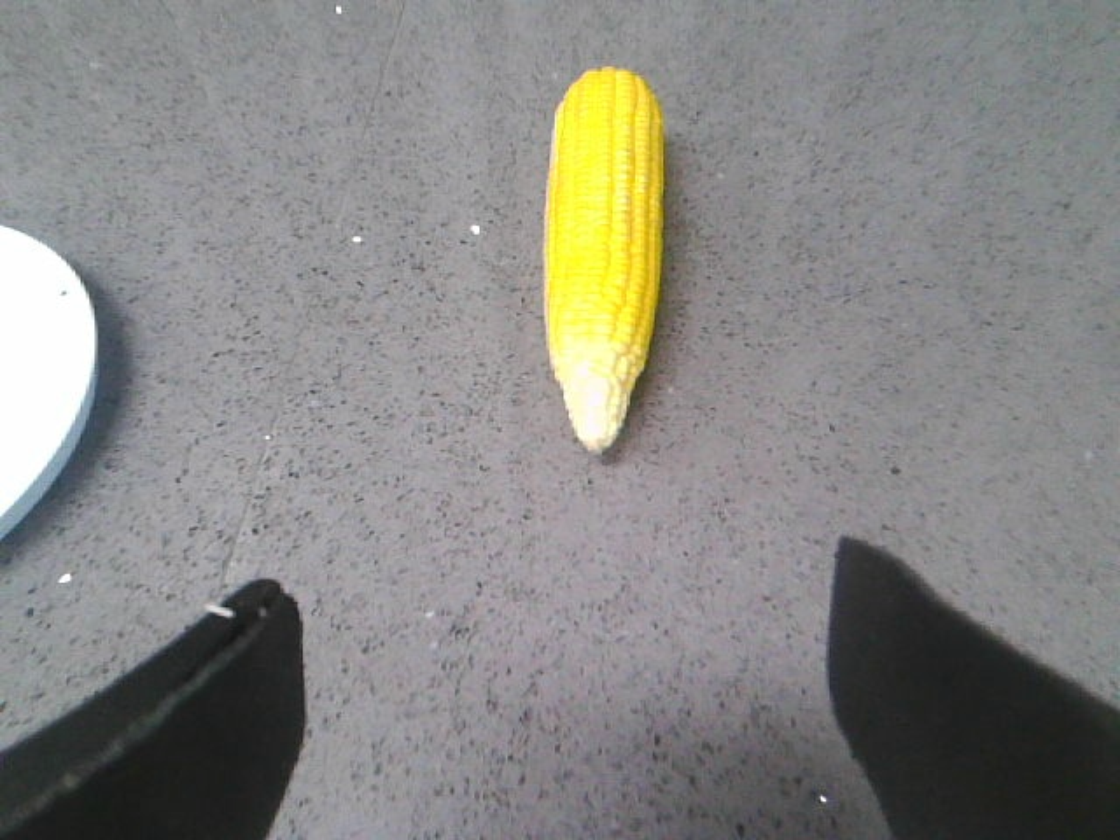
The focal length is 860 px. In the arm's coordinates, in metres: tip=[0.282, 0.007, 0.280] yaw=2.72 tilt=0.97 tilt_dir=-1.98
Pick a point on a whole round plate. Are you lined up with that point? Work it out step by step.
Whole round plate: pixel (48, 331)
Going straight down, the gripper lands: below the image
Gap right in the image ≈ -0.211 m
Gap up in the image ≈ 0.185 m
Image right, in the arm's axes = (cos(yaw), sin(yaw)) = (cos(2.72), sin(2.72)) = (-0.912, 0.409)
Image up, in the arm's axes = (-sin(yaw), cos(yaw)) = (-0.409, -0.912)
Move = gap right · image right + gap up · image up = -0.211 · (-0.912, 0.409) + 0.185 · (-0.409, -0.912) = (0.117, -0.255) m
Target = tip + move = (0.282, 0.007) + (0.117, -0.255) = (0.399, -0.248) m
Distance to move = √(0.117² + (-0.255)²) = 0.281 m
Lined up (within 0.02 m)? 0.281 ≥ 0.02, so no
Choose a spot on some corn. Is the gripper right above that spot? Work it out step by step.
Corn: pixel (608, 144)
Going straight down, the gripper lands: below the image
Gap right in the image ≈ 0.017 m
Gap up in the image ≈ 0.246 m
Image right, in the arm's axes = (cos(yaw), sin(yaw)) = (cos(2.72), sin(2.72)) = (-0.912, 0.409)
Image up, in the arm's axes = (-sin(yaw), cos(yaw)) = (-0.409, -0.912)
Move = gap right · image right + gap up · image up = 0.017 · (-0.912, 0.409) + 0.246 · (-0.409, -0.912) = (-0.116, -0.217) m
Target = tip + move = (0.282, 0.007) + (-0.116, -0.217) = (0.166, -0.210) m
Distance to move = √((-0.116)² + (-0.217)²) = 0.246 m
Lined up (within 0.02 m)? 0.246 ≥ 0.02, so no
